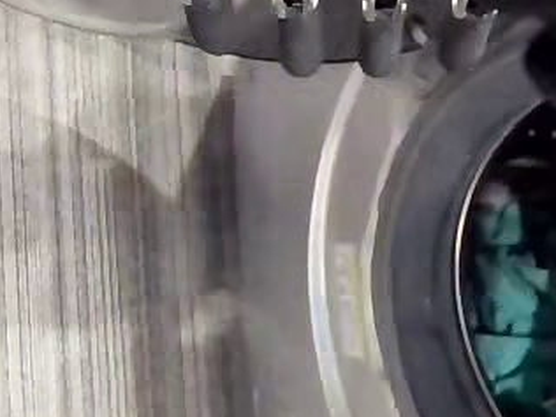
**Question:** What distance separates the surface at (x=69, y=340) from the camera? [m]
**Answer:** Around 0.579 m.

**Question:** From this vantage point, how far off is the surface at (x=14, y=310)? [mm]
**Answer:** 565 mm, roughly.

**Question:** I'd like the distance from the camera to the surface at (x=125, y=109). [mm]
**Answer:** That's 601 mm.

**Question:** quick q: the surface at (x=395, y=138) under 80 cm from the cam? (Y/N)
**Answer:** Y

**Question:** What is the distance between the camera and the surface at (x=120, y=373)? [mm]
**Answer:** It's 594 mm away.

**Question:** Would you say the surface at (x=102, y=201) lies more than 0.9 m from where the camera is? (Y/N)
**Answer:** N

